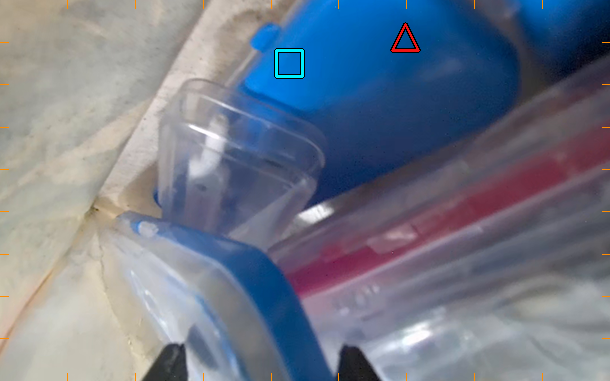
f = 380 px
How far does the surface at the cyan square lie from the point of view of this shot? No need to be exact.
~0.09 metres
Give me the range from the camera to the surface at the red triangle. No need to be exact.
~0.08 metres
